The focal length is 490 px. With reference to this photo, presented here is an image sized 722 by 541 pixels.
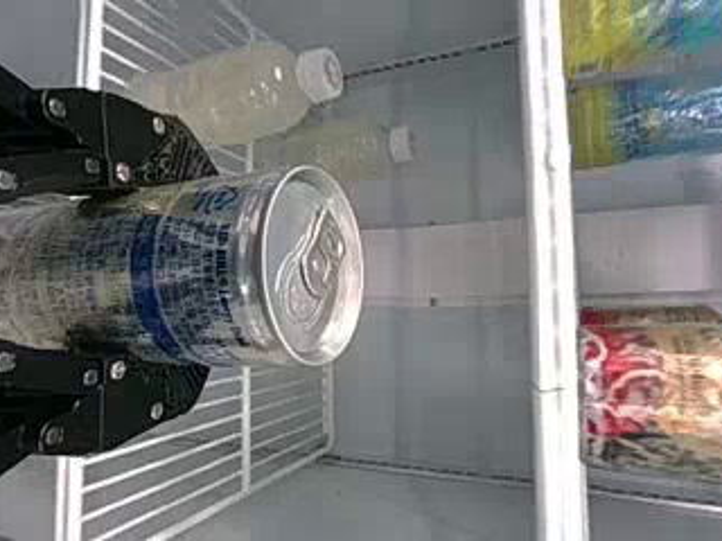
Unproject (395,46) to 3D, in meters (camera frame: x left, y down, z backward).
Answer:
(-0.039, -0.248, -0.536)

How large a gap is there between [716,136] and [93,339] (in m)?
0.39

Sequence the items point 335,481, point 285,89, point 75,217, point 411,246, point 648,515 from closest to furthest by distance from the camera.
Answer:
point 75,217
point 285,89
point 648,515
point 335,481
point 411,246

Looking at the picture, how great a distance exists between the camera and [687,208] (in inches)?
18.02

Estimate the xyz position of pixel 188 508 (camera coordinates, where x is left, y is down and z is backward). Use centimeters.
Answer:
(15.1, 20.9, -43.2)

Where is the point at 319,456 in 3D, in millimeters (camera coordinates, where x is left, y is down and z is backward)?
(49, 218, -576)

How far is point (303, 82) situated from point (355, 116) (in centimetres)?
34.0

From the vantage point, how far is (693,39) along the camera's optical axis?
208 millimetres

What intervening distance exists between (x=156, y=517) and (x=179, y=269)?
384 mm

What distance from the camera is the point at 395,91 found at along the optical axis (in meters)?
0.60

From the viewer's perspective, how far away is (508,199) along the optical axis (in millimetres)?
549

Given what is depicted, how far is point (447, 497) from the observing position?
460 millimetres

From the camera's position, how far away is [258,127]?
0.32 m

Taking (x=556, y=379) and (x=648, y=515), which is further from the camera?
(x=648, y=515)

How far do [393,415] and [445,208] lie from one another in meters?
0.26

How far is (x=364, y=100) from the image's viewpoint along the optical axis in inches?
24.46

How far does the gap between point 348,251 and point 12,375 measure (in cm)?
8.7

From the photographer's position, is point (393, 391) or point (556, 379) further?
point (393, 391)

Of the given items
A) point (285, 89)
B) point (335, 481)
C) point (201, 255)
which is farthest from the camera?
point (335, 481)

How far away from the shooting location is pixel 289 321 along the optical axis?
0.12 meters

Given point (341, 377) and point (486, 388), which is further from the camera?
point (341, 377)

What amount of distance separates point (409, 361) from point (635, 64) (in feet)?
1.38

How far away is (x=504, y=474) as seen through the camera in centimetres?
51.1
